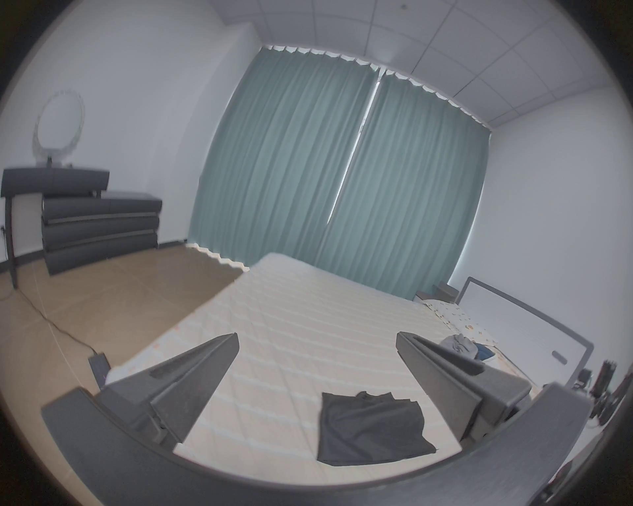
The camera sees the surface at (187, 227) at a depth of 183.4 cm.
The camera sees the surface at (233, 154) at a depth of 169.6 cm.
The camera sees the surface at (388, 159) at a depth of 160.1 cm.
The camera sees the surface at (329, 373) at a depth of 47.0 cm.
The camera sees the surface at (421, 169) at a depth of 158.7 cm.
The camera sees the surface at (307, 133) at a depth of 161.0 cm.
